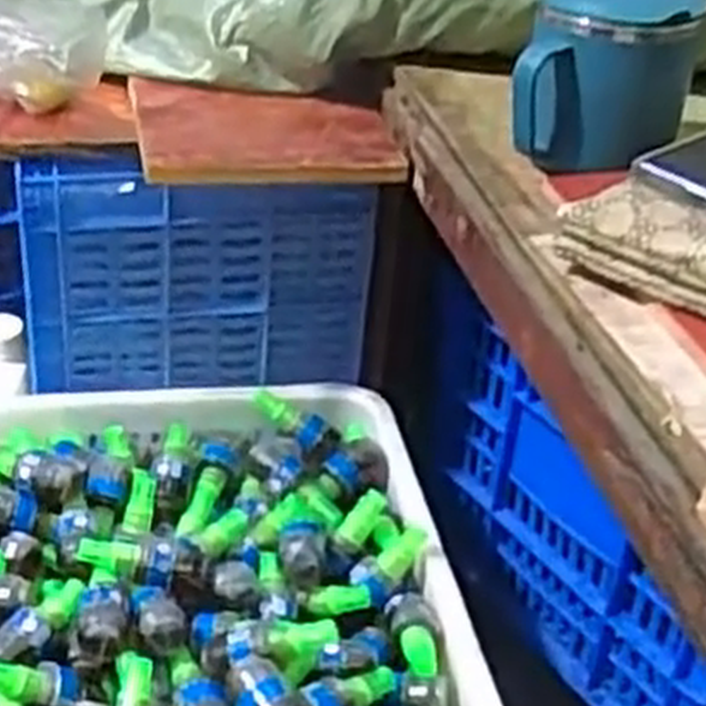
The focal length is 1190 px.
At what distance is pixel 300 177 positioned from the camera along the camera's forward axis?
2.648ft

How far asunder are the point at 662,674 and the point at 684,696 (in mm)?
22

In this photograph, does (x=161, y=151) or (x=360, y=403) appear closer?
(x=161, y=151)

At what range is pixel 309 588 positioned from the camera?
750 millimetres

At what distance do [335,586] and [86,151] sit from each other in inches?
13.81

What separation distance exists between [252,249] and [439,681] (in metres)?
0.353

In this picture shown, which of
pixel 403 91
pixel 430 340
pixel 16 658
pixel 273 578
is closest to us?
pixel 16 658

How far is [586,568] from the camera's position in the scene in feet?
3.039

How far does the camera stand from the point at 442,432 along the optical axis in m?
1.019

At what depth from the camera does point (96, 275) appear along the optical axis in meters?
0.880

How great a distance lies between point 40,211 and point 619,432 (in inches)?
18.67

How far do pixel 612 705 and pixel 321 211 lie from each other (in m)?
0.432

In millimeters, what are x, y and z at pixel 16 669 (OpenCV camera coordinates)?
(-186, 176, 636)

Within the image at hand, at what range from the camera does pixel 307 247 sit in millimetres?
903

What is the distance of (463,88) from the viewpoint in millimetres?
828

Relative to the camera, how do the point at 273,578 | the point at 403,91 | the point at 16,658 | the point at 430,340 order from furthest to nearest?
the point at 430,340 > the point at 403,91 > the point at 273,578 > the point at 16,658

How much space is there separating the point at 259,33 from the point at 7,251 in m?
0.476

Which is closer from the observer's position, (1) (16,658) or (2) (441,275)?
(1) (16,658)

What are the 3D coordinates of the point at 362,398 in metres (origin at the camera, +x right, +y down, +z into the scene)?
(0.006, 0.035, 0.929)

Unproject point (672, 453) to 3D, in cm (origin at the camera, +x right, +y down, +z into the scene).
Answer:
(13.0, 4.2, 51.3)

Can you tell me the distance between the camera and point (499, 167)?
71.6 cm

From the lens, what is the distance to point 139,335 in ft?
2.995

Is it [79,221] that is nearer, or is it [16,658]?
[16,658]
